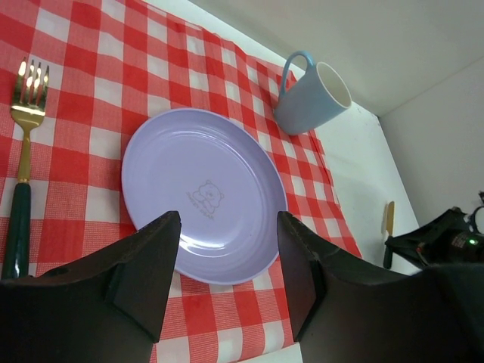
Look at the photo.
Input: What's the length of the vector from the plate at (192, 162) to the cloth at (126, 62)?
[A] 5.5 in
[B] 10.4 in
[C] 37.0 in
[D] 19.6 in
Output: [A]
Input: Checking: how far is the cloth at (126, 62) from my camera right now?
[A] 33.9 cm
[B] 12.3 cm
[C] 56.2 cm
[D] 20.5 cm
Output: [A]
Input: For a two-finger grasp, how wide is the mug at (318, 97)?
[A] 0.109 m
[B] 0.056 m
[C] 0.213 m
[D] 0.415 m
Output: [A]
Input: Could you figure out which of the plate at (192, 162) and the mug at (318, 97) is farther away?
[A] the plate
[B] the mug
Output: [B]
